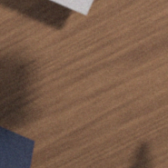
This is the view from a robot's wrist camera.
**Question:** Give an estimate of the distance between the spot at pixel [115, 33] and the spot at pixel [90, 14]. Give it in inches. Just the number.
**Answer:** 0.7

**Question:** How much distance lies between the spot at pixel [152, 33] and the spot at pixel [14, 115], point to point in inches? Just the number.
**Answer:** 3.9

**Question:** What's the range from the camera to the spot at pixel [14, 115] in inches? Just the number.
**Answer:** 8.9

